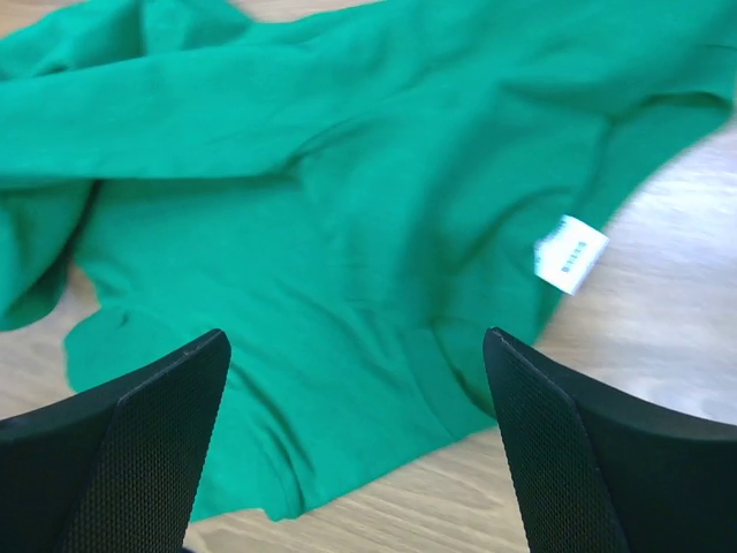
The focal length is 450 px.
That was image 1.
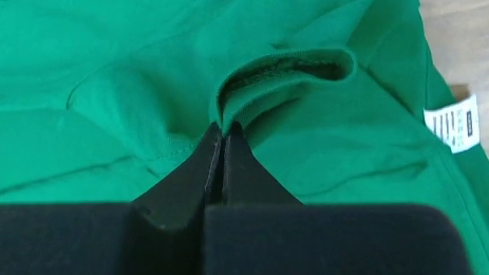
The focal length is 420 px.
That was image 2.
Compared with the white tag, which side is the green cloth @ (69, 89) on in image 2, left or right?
left
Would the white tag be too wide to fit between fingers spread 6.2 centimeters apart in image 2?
No
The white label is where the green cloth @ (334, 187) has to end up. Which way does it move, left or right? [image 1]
right
